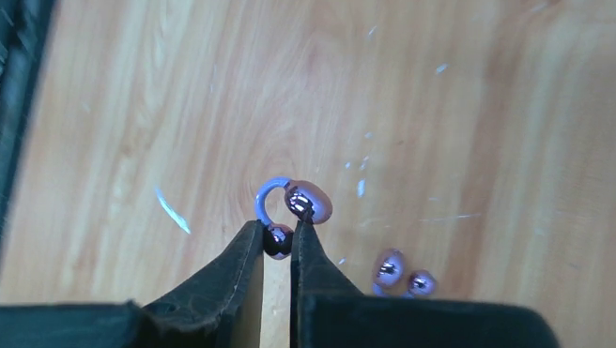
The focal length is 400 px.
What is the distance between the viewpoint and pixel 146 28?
0.238 metres

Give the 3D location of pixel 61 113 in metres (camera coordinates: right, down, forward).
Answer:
(-0.155, -0.038, 0.245)

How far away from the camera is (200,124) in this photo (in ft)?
0.741

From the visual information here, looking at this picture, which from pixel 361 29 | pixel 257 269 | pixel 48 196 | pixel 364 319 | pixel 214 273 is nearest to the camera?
pixel 364 319

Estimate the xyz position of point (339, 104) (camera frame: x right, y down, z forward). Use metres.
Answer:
(0.016, -0.036, 0.211)

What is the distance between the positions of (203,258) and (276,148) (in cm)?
7.3

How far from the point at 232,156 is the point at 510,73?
5.69 inches

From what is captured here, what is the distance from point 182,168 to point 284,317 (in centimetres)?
10.0

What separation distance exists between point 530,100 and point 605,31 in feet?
0.143

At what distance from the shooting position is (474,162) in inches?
7.70

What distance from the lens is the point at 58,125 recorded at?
245 millimetres

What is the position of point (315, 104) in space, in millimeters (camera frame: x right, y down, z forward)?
(4, -36, 213)

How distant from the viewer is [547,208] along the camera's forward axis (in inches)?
7.39

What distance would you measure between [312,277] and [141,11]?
0.710 ft

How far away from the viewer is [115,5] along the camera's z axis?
0.798 feet

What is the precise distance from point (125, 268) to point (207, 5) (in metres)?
0.160

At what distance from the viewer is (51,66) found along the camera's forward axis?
0.250 meters

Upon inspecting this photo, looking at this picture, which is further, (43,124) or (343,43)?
(43,124)

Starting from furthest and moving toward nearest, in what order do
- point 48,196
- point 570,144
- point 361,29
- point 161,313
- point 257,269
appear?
1. point 48,196
2. point 361,29
3. point 570,144
4. point 257,269
5. point 161,313

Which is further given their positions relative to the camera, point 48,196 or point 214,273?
point 48,196

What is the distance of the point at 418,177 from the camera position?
0.657ft

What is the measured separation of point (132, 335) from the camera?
40mm
